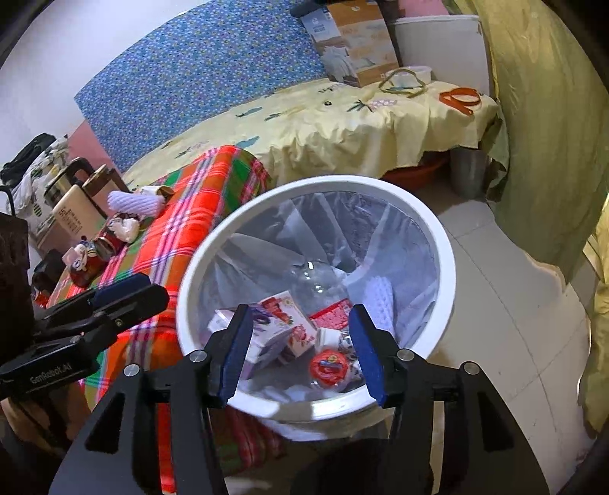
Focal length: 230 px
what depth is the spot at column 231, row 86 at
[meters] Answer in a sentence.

Relative to the camera, the spot at column 231, row 86 sits at a depth of 1.131 meters.

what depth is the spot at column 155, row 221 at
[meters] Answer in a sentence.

Relative to the camera, the spot at column 155, row 221 sits at a depth of 0.340 meters.

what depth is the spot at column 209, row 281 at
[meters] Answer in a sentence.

Relative to the camera, the spot at column 209, row 281 sits at a depth of 0.230 meters.

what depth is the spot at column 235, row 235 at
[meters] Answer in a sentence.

Relative to the camera, the spot at column 235, row 235 sits at a depth of 0.261 meters.

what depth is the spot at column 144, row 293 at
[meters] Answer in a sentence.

Relative to the camera, the spot at column 144, row 293 sits at a depth of 0.118 meters.

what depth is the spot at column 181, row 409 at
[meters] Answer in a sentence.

Relative to the camera, the spot at column 181, row 409 sits at a depth of 0.051 meters.

